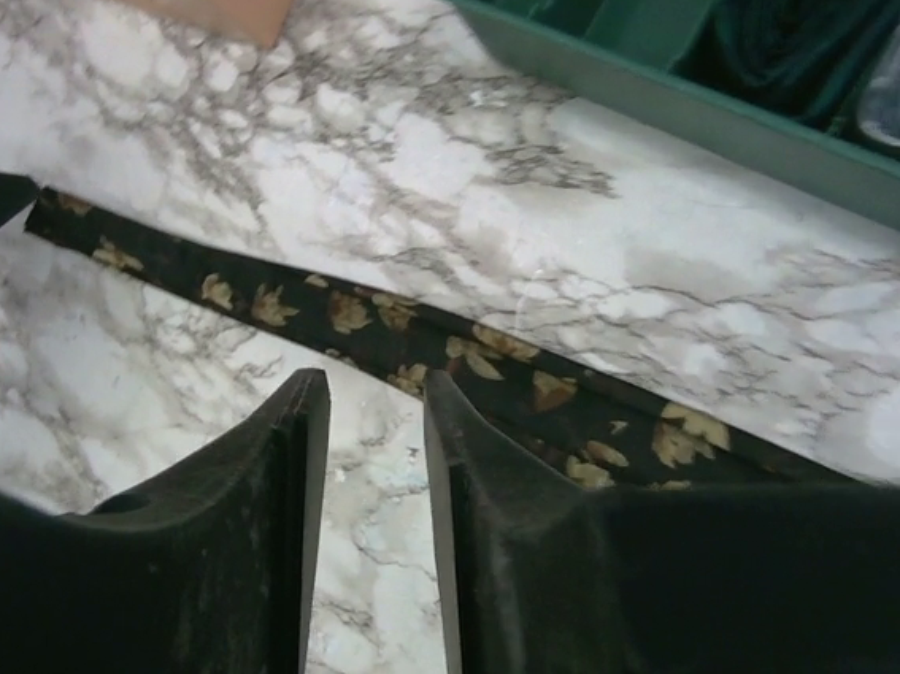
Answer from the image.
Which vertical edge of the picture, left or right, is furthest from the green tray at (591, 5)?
left
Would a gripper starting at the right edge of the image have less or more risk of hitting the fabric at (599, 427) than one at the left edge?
more
